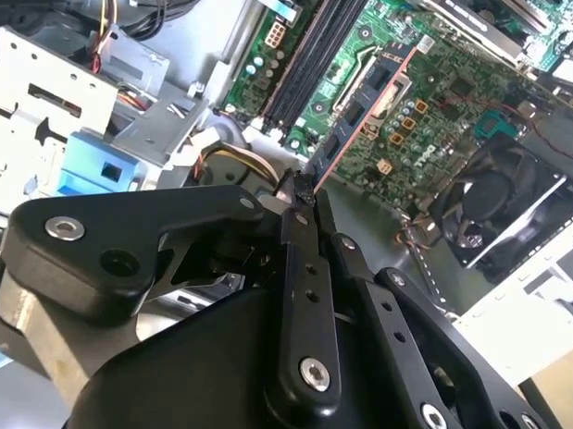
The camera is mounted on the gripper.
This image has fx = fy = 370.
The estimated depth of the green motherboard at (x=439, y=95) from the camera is 343 millimeters.
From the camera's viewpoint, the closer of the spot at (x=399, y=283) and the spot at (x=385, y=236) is the spot at (x=399, y=283).
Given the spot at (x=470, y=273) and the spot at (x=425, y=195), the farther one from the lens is the spot at (x=425, y=195).
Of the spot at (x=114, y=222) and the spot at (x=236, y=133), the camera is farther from the spot at (x=236, y=133).
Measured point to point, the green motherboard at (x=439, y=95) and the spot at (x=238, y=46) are 193 millimeters apart.
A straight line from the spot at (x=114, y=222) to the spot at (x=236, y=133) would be 310 millimeters long.
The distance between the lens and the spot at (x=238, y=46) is 332 millimeters.
